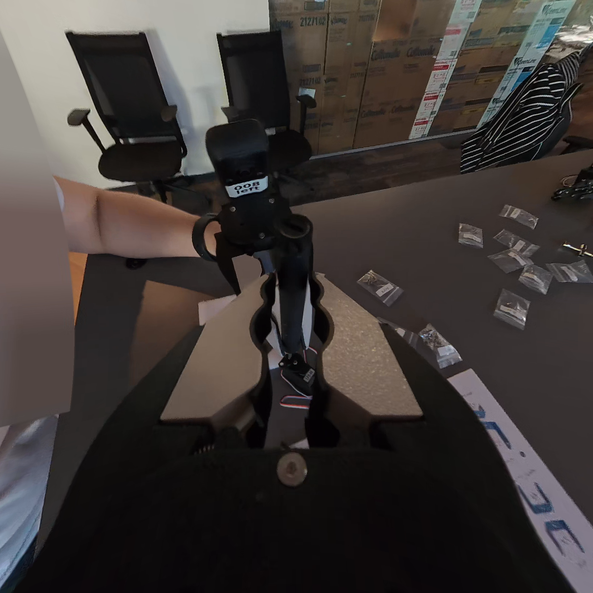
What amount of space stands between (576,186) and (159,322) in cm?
81.9

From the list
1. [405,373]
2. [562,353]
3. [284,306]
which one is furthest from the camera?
[562,353]

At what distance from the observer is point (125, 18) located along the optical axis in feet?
4.851

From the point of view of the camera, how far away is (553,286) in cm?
39.8

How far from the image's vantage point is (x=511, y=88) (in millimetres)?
2754

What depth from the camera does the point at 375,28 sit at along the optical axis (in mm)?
1964

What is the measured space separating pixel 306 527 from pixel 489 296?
1.493 feet

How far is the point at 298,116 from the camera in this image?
2268 mm

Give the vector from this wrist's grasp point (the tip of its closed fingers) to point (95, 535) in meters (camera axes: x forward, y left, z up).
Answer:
(-0.111, 0.032, -0.054)

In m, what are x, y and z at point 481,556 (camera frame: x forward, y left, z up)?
(0.040, -0.030, -0.042)

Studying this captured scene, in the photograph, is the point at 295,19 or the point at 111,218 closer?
the point at 111,218

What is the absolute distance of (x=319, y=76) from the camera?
209.9 centimetres

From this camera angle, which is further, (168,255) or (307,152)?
(307,152)

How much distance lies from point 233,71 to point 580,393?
2325mm

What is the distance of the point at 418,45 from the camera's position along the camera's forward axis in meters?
2.154

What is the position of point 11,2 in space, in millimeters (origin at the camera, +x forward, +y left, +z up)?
(1321, 1511, 1563)

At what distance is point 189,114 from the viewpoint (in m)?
1.943

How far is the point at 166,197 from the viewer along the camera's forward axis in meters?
2.199

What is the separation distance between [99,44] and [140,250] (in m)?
2.055

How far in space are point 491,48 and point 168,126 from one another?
3.035 m

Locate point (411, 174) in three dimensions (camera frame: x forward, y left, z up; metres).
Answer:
(2.474, -1.147, 1.209)

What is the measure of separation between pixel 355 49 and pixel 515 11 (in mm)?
1517

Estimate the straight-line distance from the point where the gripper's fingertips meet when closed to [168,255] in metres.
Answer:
0.315

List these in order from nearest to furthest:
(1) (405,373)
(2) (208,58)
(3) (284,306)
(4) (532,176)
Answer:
(1) (405,373) < (3) (284,306) < (4) (532,176) < (2) (208,58)

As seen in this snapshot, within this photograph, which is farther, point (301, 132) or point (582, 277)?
point (301, 132)

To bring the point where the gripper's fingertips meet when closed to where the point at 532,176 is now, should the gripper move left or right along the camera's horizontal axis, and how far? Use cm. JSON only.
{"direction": "right", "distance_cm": 54.4}

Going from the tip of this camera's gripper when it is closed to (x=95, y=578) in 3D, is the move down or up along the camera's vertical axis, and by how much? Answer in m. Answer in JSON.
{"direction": "down", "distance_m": 0.056}
